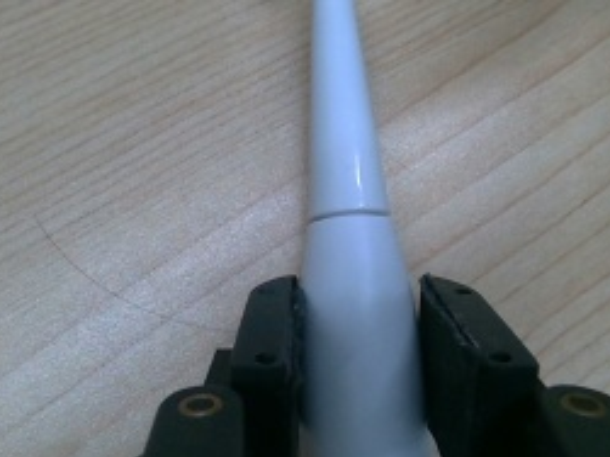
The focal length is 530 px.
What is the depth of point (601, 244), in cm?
11.9
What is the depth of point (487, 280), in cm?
11.6
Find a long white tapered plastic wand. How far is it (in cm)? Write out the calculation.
Position in the image: (348, 292)
Edge pixels: (304, 293), (409, 290)
Apparent span = √((409 − 304)² + (293 − 290)²) = 105 px
Actual span ≈ 1.8 cm
Distance from the camera = focal length × actual span / apparent span = 530 × 1.8 / 105 = 9.1 cm
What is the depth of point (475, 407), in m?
0.074
